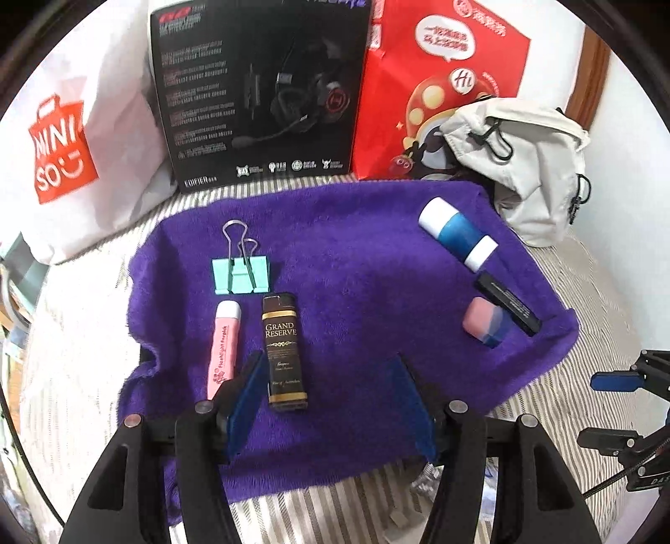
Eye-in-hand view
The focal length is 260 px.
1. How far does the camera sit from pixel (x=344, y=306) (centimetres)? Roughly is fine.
19
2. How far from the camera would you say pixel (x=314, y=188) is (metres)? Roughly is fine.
0.21
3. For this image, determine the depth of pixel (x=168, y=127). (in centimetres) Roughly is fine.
18
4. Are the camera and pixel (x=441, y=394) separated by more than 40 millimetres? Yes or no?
Yes
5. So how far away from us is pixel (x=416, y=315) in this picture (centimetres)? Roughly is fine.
19
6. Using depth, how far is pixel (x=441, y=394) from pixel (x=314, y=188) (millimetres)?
191
